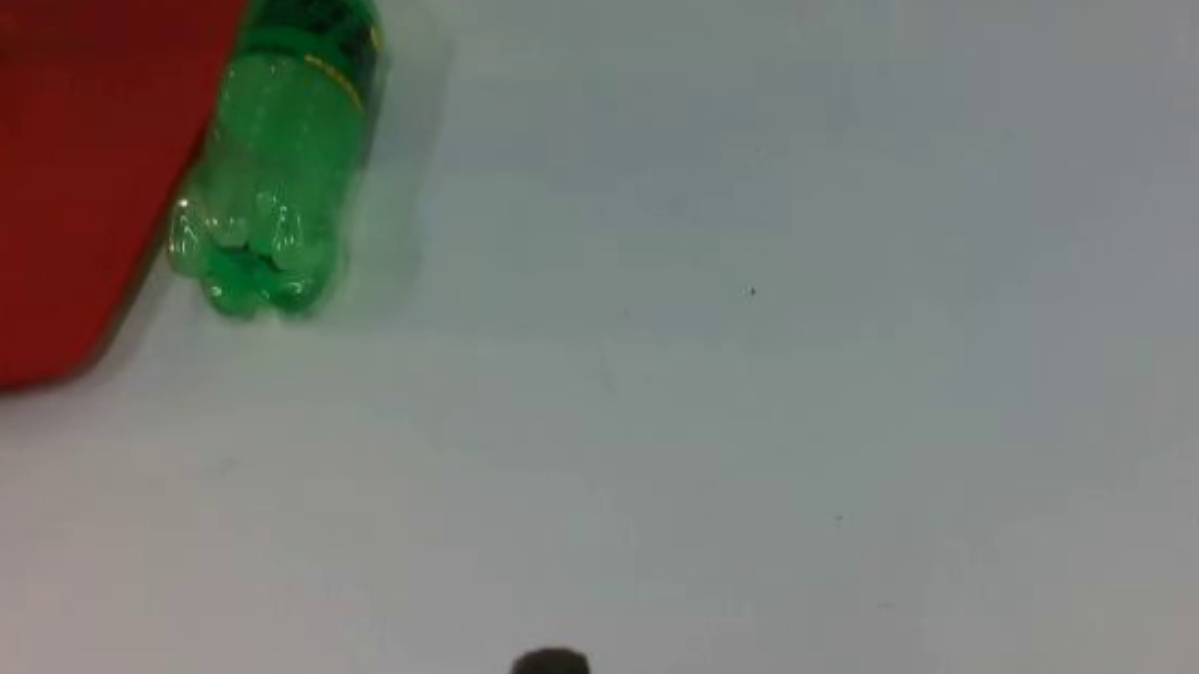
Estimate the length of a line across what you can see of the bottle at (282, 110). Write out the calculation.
Real size ≈ 6.2 cm
Opposite edges: (218, 96), (366, 130)
Apparent size = √((366 - 218)² + (130 - 96)²) = 152 px
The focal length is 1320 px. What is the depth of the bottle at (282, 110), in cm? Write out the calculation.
Distance = focal length × real size / apparent size = 1320 × 6.2 / 152 = 53.8 cm
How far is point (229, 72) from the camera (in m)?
0.55
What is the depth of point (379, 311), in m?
0.54
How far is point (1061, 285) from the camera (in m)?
0.53
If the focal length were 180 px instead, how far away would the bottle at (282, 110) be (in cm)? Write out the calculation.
Distance = focal length × real size / apparent size = 180 × 6.2 / 152 = 7.3 cm
